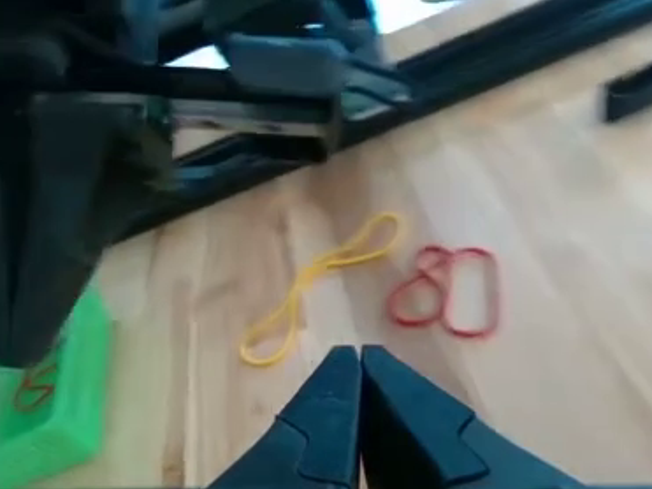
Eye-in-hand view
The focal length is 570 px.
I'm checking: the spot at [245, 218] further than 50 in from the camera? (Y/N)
N

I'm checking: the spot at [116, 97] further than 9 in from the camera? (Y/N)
N

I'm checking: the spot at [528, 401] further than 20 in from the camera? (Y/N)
N

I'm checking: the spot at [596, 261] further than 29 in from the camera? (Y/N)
N

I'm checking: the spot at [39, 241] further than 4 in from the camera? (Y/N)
Y

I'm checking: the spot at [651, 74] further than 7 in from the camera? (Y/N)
Y

